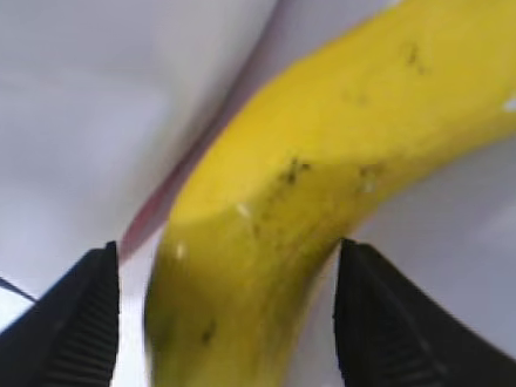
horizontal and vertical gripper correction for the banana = 44 mm right; 50 mm up.
